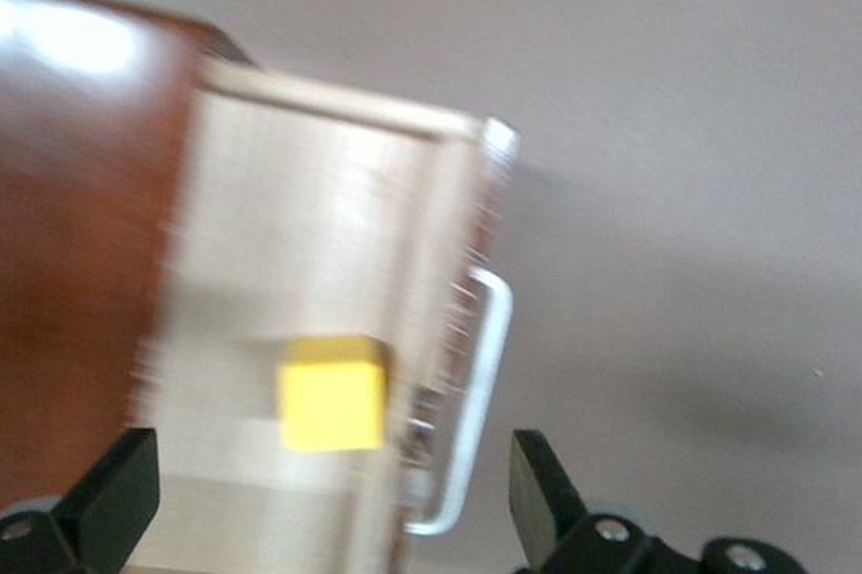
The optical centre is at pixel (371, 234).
### Relative to the camera, where is the handle? Axes are x right, y down, z forward; units are cm.
[10.5, 5.8, 49.4]

